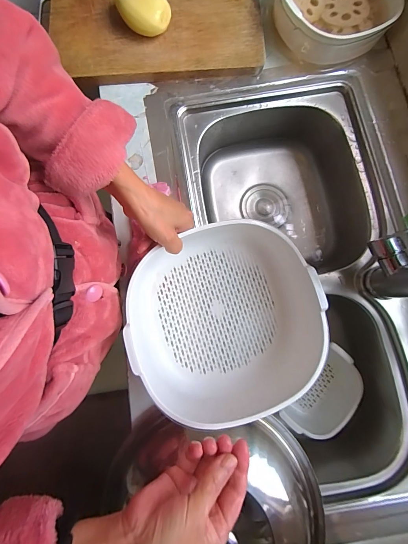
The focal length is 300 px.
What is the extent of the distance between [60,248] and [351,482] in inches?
21.51

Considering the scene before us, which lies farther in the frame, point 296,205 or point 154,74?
point 296,205

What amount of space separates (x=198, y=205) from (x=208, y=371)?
10.82 inches

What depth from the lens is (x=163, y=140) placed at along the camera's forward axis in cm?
51.7

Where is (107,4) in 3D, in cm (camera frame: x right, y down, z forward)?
(-19.3, -53.3, 48.9)

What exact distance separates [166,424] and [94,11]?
755 mm

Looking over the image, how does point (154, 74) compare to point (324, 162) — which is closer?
point (154, 74)

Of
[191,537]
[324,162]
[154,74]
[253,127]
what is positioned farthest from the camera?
[324,162]

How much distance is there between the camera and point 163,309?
48.4cm

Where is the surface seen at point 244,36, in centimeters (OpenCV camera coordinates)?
(7.7, -44.4, 48.5)

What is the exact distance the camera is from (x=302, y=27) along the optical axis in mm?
435

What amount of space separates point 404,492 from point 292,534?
6.92 inches

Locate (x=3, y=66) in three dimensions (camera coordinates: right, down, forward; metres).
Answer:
(-0.181, -0.185, 0.228)

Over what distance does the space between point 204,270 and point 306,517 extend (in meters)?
0.378

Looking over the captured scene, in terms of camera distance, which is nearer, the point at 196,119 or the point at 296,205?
the point at 196,119

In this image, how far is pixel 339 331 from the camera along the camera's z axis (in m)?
0.624

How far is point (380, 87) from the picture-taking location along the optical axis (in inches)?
20.69

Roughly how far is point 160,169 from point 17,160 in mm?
306

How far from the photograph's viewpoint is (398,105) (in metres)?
0.524

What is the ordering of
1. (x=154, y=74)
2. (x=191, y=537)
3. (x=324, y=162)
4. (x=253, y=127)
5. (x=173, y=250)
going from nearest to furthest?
(x=191, y=537), (x=173, y=250), (x=154, y=74), (x=253, y=127), (x=324, y=162)

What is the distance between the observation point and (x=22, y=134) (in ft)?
0.938

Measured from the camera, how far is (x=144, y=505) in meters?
0.319

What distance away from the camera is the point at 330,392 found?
655 millimetres
